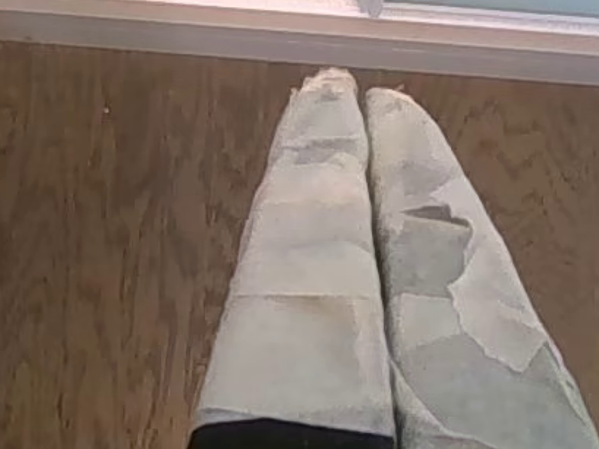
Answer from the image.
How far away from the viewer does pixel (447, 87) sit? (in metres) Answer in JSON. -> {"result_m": 0.650}
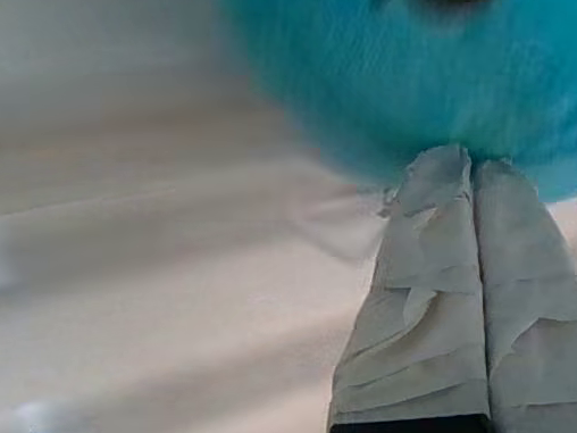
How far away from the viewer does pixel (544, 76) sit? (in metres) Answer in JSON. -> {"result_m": 0.127}
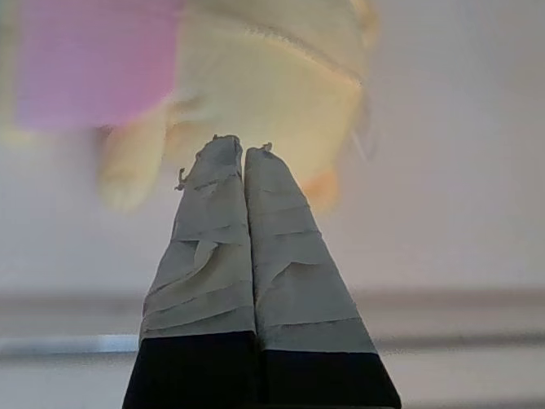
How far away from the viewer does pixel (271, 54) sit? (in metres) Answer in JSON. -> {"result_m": 0.222}
